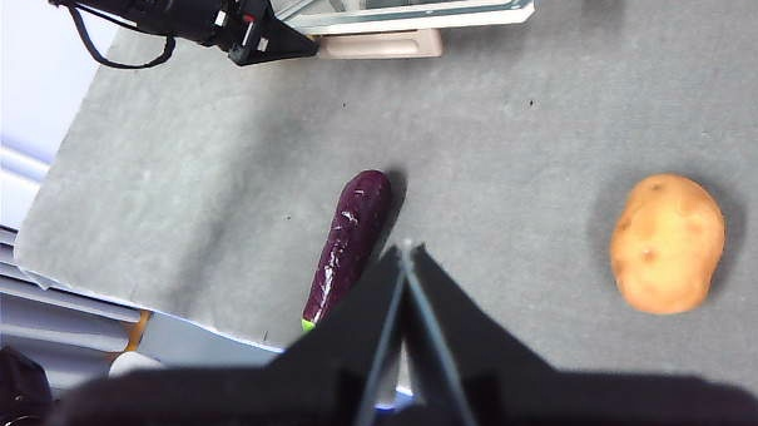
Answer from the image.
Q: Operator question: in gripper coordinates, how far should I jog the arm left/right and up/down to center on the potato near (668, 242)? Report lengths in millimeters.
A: 158 right, 107 down
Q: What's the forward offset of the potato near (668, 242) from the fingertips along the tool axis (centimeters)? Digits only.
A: 18.7
